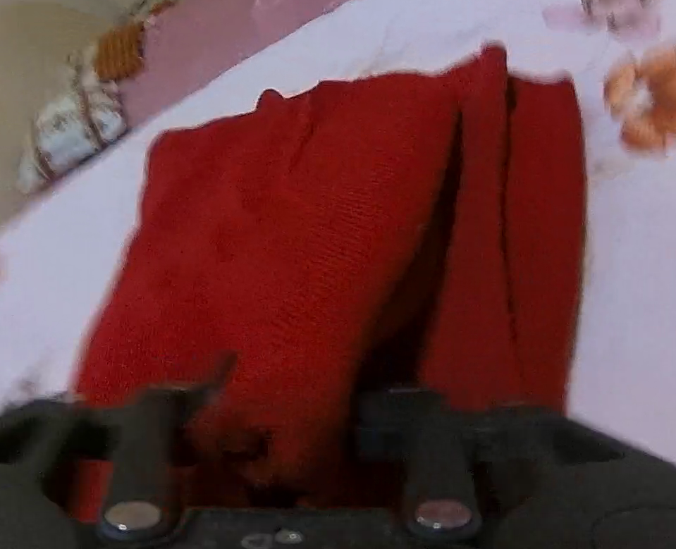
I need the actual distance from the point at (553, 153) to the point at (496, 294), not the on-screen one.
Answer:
approx. 6.6 cm
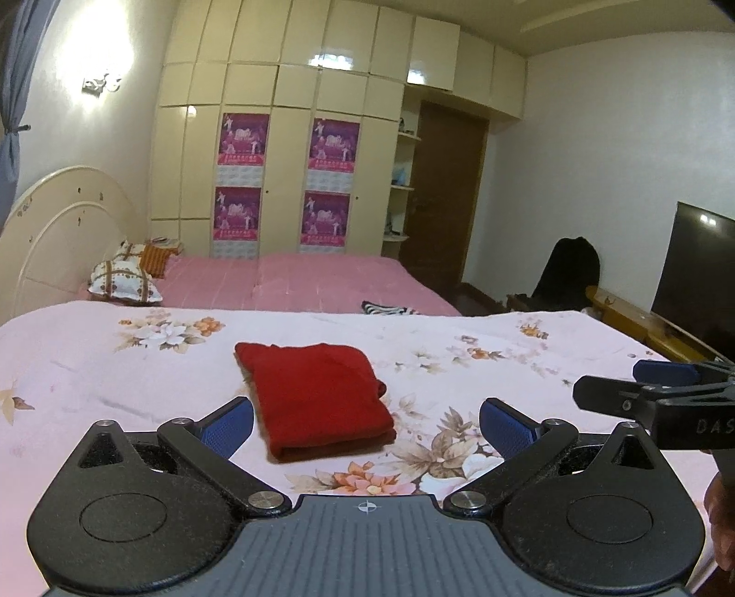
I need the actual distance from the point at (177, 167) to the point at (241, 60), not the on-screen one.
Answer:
approx. 98.9 cm
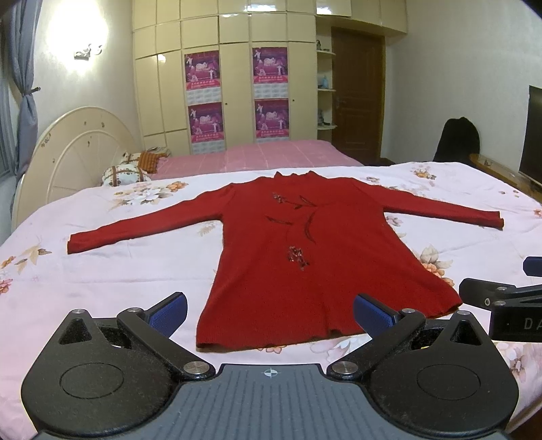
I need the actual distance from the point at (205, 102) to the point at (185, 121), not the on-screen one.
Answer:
approx. 31.4 cm
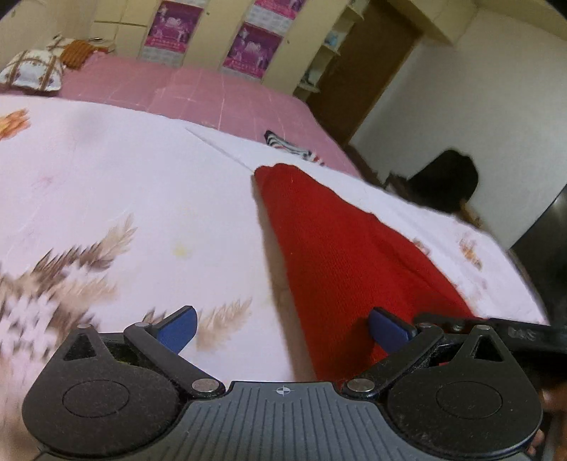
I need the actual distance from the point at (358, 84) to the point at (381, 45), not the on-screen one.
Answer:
approx. 62.1 cm
